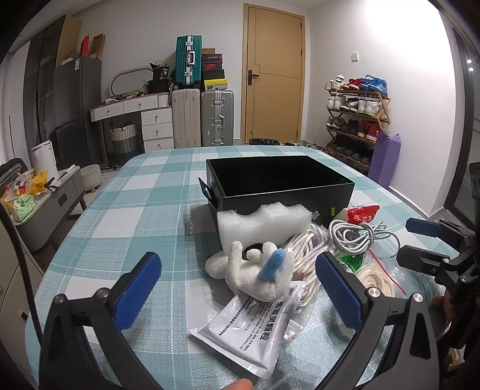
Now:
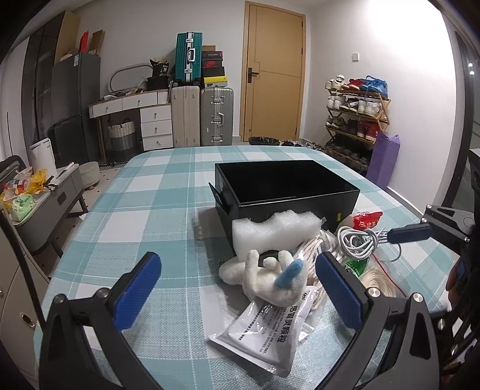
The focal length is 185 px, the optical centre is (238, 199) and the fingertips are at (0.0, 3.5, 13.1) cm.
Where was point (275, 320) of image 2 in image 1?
[260, 317]
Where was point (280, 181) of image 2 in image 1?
[273, 176]
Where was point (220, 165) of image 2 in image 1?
[210, 160]
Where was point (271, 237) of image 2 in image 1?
[258, 229]
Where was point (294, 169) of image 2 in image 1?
[287, 164]
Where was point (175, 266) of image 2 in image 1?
[163, 260]
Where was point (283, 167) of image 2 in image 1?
[276, 162]
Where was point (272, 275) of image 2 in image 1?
[256, 267]
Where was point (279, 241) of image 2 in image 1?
[266, 234]
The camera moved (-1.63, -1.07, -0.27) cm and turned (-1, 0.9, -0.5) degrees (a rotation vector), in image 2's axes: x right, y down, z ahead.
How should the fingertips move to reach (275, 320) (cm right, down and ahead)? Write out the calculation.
Same point in image 1: (260, 317)
Lens distortion: too large to triangulate
Depth: about 12.3 cm
Right of the camera: about 3.0 cm
Down from the camera: about 9.7 cm
Offset = (right, down, depth) - fingertips = (3.0, 9.7, 12.3) - (0.0, 3.5, 13.1) = (3.0, 6.2, -0.8) cm
Between the fingers? no
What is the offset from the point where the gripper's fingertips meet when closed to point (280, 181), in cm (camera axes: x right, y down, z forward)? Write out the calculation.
Same point in image 1: (273, 176)
Lens distortion: small
With the camera's turn undone = (273, 176) rotated by (1, -0.9, 0.5) degrees = (270, 173)
Shift in x = 270 - 280 = -10 px
Pixels from centre = 270 - 238 = 32 px
Depth = (focal length * move right - pixels from centre * move ahead) / shift = (185 * (-1.63) - 32 * (-0.27)) / (-10) = (-301.55 - (-8.64)) / (-10) = -292.91 / (-10) = 29.3 cm
Right of the camera: about 6.8 cm
Down from the camera: about -3.0 cm
Offset = (right, down, depth) - fingertips = (6.8, -3.0, 29.3) - (0.0, 3.5, 13.1) = (6.8, -6.5, 16.2) cm
Between the fingers? no
